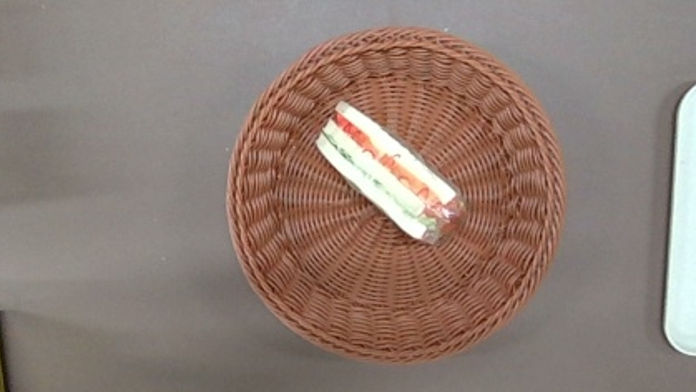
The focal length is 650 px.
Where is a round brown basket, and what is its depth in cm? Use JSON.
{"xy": [306, 289], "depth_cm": 61.1}
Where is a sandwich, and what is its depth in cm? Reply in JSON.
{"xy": [389, 173], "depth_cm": 51.1}
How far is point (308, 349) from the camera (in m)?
0.650
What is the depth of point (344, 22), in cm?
58.5
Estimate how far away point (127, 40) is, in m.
0.592
